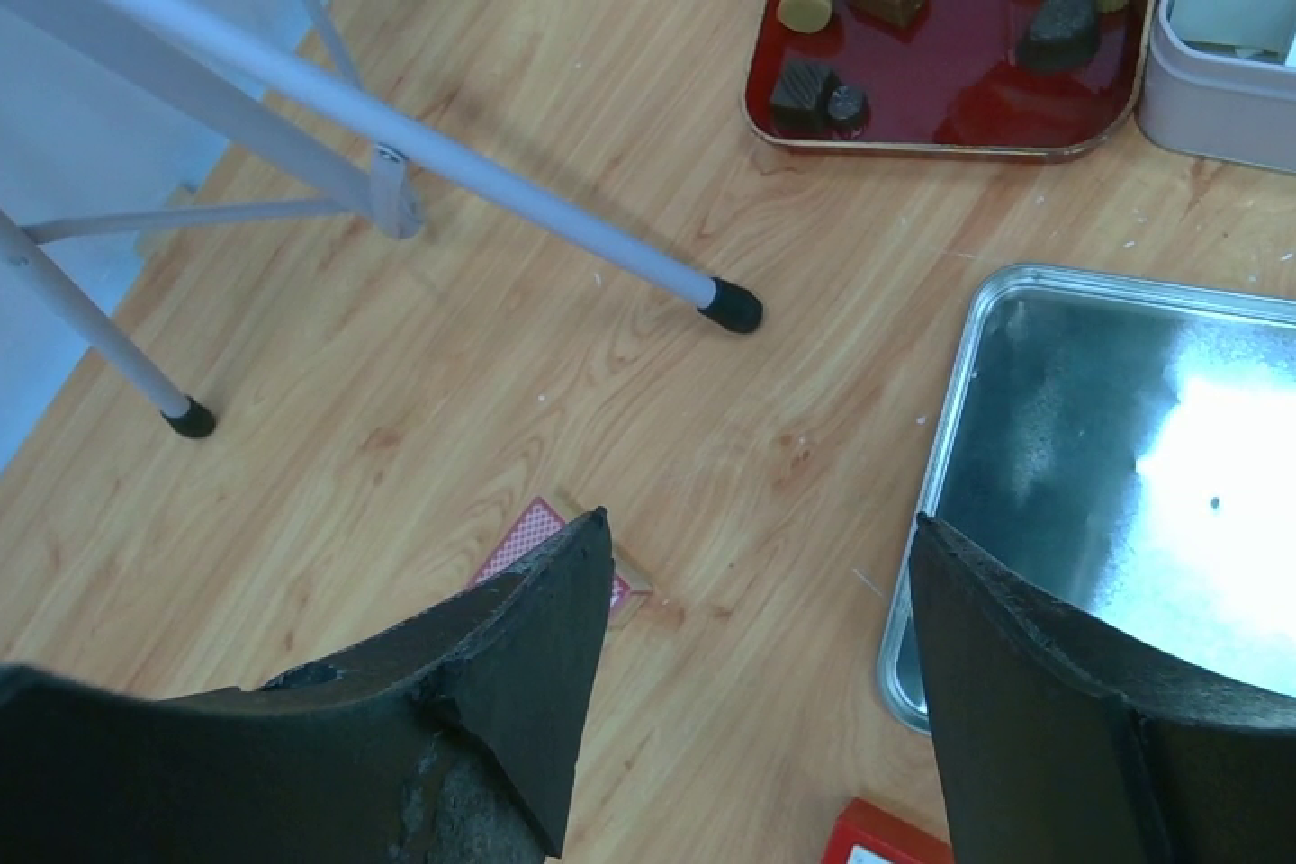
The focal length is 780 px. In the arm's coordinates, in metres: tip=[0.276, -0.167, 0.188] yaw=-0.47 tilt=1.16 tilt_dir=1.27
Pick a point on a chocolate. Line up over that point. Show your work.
Chocolate: pixel (807, 80)
Going straight down, the gripper lands at: (910, 584)
Error right in the image: about -0.035 m
Error up in the image: about 0.222 m
Image right, in the arm's axes = (cos(yaw), sin(yaw)) = (cos(-0.47), sin(-0.47)) = (0.892, -0.453)
Image up, in the arm's axes = (-sin(yaw), cos(yaw)) = (0.453, 0.892)
Move = error right * image right + error up * image up = -0.035 * (0.892, -0.453) + 0.222 * (0.453, 0.892) = (0.069, 0.214) m
Goal = tip + move = (0.276, -0.167) + (0.069, 0.214) = (0.345, 0.047) m
Length of the move = sqrt(0.069^2 + 0.214^2) = 0.225 m
Lined up before the move (within 0.02 m)? 0.225 >= 0.02, so no
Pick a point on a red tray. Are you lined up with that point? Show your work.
Red tray: pixel (956, 103)
Going straight down, the gripper lands at: (910, 584)
Error right in the image: about 0.028 m
Error up in the image: about 0.205 m
Image right, in the arm's axes = (cos(yaw), sin(yaw)) = (cos(-0.47), sin(-0.47)) = (0.892, -0.453)
Image up, in the arm's axes = (-sin(yaw), cos(yaw)) = (0.453, 0.892)
Move = error right * image right + error up * image up = 0.028 * (0.892, -0.453) + 0.205 * (0.453, 0.892) = (0.118, 0.170) m
Goal = tip + move = (0.276, -0.167) + (0.118, 0.170) = (0.394, 0.003) m
Length of the move = sqrt(0.118^2 + 0.170^2) = 0.207 m
Lined up (within 0.02 m)? 0.207 >= 0.02, so no
